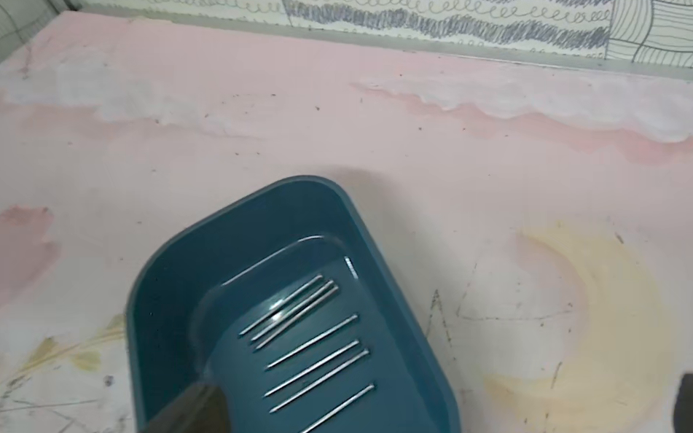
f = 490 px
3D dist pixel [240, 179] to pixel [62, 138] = 239 mm
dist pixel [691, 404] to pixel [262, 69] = 577 mm
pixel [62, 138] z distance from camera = 618 mm
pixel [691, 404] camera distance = 87 mm
